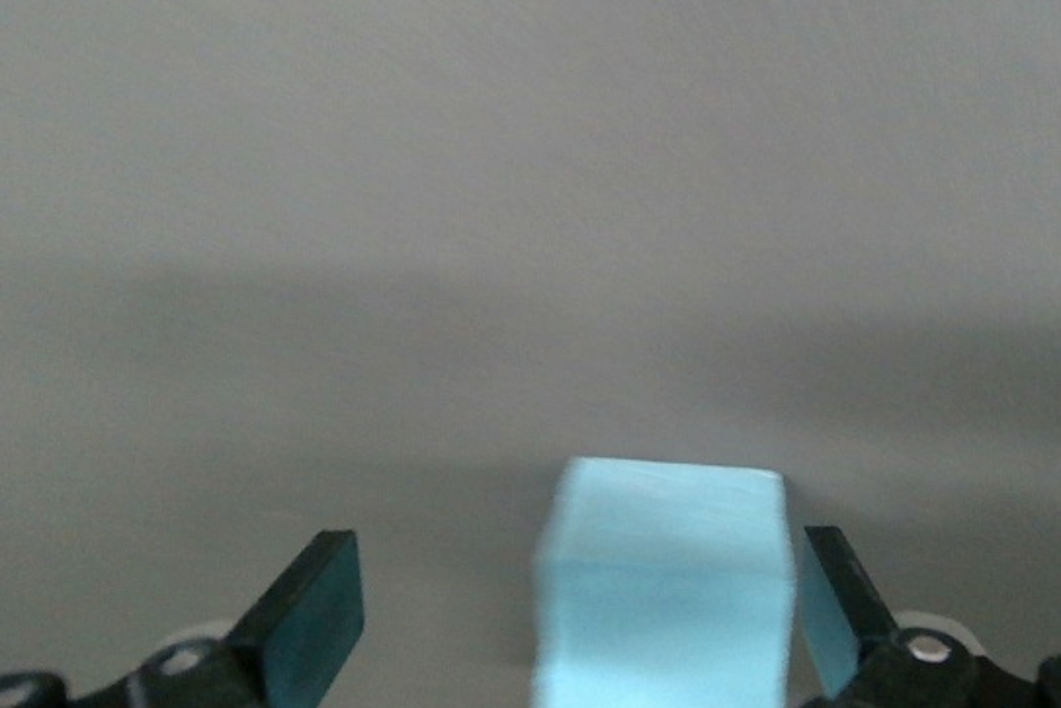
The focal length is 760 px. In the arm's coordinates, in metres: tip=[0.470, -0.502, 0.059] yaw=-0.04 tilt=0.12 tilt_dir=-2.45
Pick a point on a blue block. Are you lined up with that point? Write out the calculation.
Blue block: at (661, 605)
Where the gripper would land: (616, 462)
Gap right in the picture ≈ 0.016 m
Gap up in the picture ≈ -0.017 m
Picture right, in the arm's axes = (cos(yaw), sin(yaw)) = (cos(-0.04), sin(-0.04)) = (0.999, -0.040)
Picture up, in the arm's axes = (-sin(yaw), cos(yaw)) = (0.040, 0.999)
Move = gap right · picture right + gap up · picture up = 0.016 · (0.999, -0.040) + (-0.017) · (0.040, 0.999) = (0.015, -0.018) m
Target = tip + move = (0.470, -0.502) + (0.015, -0.018) = (0.485, -0.520) m
Distance to move = √(0.015² + (-0.018)²) = 0.023 m
Lined up (within 0.02 m)? 0.023 ≥ 0.02, so no
